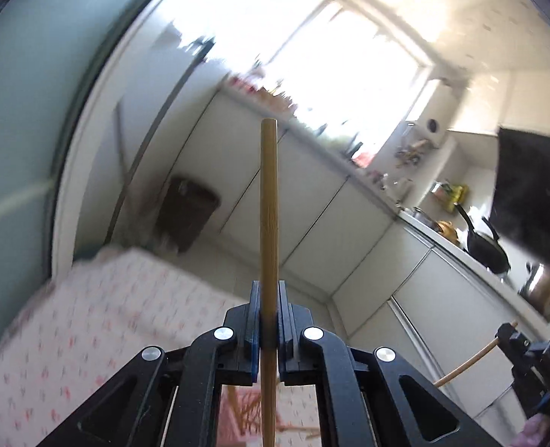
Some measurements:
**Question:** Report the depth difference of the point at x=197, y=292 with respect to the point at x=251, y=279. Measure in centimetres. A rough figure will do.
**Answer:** -73 cm

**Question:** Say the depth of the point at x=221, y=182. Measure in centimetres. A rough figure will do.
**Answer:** 116 cm

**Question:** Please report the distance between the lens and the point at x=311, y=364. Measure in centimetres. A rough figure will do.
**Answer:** 6 cm

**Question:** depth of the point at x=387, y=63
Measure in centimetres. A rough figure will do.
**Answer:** 152 cm

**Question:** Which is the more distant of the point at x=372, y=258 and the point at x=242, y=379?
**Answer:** the point at x=372, y=258

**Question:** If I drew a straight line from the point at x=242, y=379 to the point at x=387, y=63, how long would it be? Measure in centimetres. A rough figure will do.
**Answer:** 230 cm

